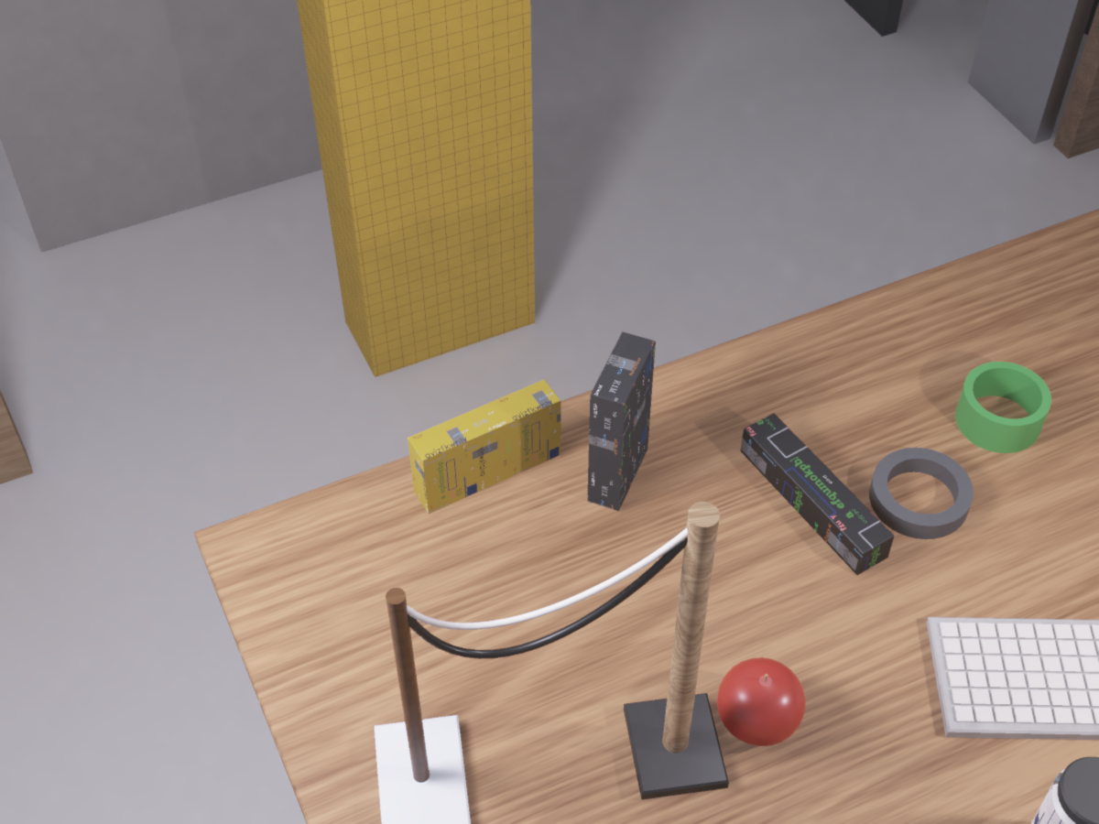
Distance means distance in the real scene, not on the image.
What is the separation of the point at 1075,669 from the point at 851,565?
0.241 metres

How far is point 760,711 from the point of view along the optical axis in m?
1.383

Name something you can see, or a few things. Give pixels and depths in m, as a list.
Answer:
- box (816, 493): 1.583 m

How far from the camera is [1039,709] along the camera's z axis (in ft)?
4.730

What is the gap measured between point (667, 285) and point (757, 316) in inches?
8.15

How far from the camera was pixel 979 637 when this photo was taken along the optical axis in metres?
1.498

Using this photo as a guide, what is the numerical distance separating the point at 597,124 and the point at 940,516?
2140mm

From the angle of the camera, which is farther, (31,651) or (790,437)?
(31,651)

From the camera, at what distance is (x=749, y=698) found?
138.8cm

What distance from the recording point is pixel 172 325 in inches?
122.76

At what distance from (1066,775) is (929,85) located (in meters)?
2.662

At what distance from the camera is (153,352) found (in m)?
3.069

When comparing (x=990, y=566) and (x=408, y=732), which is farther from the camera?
(x=990, y=566)

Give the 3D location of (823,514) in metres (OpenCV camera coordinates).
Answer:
(0.287, 0.107, 1.569)

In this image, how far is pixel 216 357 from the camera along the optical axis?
10.033 ft

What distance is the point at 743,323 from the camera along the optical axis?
10.226 ft

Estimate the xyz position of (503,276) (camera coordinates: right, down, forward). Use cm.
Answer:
(-9.2, -27.0, 297.1)

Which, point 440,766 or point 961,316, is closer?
point 440,766
